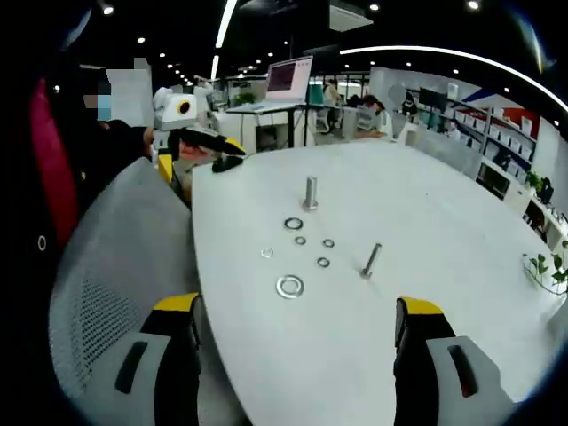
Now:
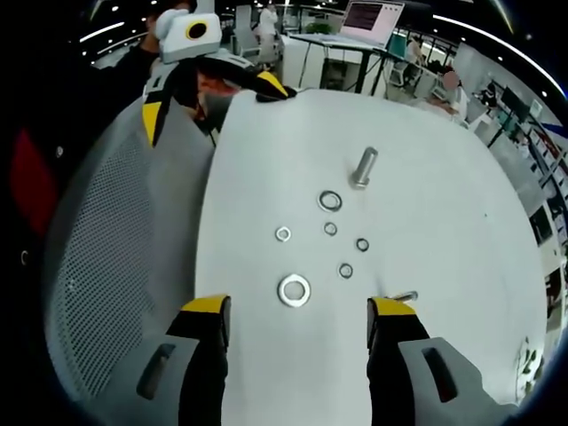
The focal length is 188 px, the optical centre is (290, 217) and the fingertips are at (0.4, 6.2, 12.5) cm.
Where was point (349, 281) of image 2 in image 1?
[329, 269]
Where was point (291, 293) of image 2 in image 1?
[288, 289]
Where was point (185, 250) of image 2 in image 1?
[186, 271]
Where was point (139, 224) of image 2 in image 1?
[141, 253]
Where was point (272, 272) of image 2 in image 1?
[268, 278]
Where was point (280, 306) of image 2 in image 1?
[283, 299]
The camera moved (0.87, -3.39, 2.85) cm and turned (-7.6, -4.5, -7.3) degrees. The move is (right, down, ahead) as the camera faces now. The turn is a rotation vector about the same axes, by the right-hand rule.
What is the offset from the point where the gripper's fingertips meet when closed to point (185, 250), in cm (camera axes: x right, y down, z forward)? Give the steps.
In image 1: (186, 271)
Lens distortion: large, but it mostly cancels out here
With the camera's turn undone = (186, 271) rotated by (7.6, 4.5, 7.3) degrees = (203, 232)
Disparity in x = 203 - 185 = 18 px
Pixels from centre = 203 - 290 = -87 px
Depth = (focal length * move right - pixels from centre * move ahead) / disparity = (188 * 0.87 - (-87) * 2.85) / 18 = (163.56 - (-247.95)) / 18 = 411.51 / 18 = 22.9 cm
Right of the camera: about -14.6 cm
Down from the camera: about 4.7 cm
Offset = (right, down, depth) - fingertips = (-14.6, 4.7, 22.9) - (0.4, 6.2, 12.5) = (-15.0, -1.5, 10.4) cm
Would the fingertips close on that exact spot? no
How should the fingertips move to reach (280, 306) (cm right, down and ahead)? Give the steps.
In image 1: (283, 299)
Lens distortion: too large to triangulate
Depth by eye: about 18.4 cm
Right of the camera: about -1.0 cm
Down from the camera: about 9.5 cm
Offset = (right, down, depth) - fingertips = (-1.0, 9.5, 18.4) - (0.4, 6.2, 12.5) = (-1.4, 3.3, 5.9) cm
Would the fingertips close on that exact spot? no
